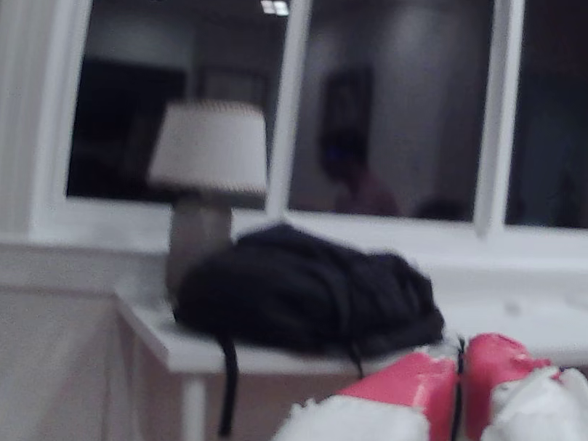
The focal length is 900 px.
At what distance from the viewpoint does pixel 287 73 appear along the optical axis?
2.06 m

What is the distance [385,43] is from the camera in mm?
2125

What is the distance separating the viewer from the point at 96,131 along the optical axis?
193.3 centimetres

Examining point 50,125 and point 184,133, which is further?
point 50,125

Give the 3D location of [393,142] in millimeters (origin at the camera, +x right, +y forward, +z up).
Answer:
(239, 2152, 189)

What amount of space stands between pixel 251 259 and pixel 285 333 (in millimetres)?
114

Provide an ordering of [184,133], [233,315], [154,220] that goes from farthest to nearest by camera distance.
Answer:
[154,220] → [184,133] → [233,315]

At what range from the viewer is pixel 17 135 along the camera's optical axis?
1814 mm

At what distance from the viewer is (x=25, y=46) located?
1.80 meters

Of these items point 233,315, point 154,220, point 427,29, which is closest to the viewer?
point 233,315

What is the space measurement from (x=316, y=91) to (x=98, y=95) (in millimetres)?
513

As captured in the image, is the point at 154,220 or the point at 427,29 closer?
the point at 154,220

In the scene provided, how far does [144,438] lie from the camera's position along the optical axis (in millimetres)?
1899

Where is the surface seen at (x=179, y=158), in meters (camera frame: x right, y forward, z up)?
(-0.176, 1.370, 0.094)

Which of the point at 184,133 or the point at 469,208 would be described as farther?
the point at 469,208

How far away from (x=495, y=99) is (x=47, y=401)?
4.331 feet

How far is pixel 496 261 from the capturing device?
2205 millimetres

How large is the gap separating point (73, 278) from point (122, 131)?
1.127 feet

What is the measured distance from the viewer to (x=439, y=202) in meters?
2.20

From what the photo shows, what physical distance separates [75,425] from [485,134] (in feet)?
4.05

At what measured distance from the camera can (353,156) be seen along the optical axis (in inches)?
83.70

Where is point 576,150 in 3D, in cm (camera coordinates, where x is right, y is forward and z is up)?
(75.0, 230.4, 18.6)

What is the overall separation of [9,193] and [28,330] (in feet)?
0.98
